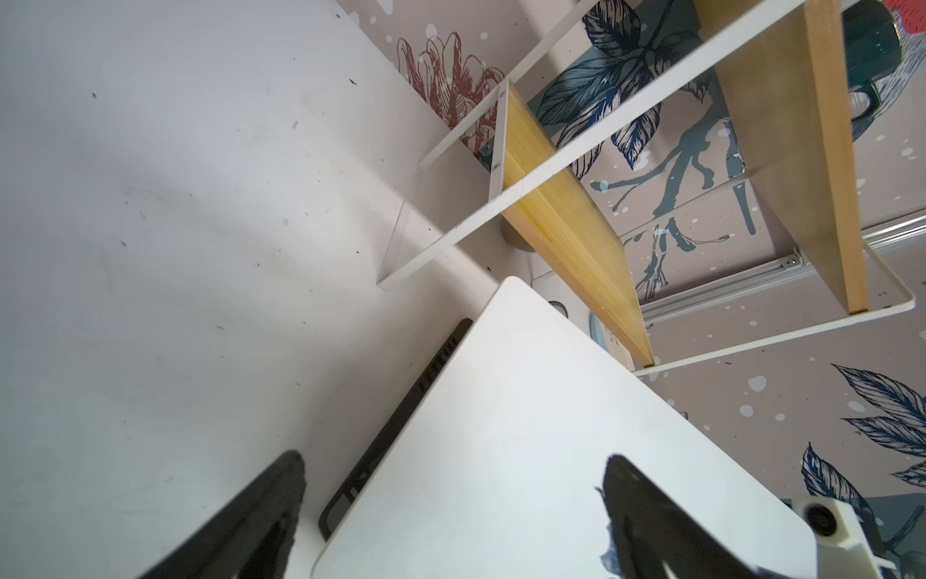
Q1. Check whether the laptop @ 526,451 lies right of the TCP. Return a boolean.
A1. true

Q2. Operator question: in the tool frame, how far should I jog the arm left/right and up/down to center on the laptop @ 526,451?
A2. You'd move 4.1 cm right and 8.5 cm down.

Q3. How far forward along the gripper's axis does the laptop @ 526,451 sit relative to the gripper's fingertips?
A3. About 6.9 cm, forward only.

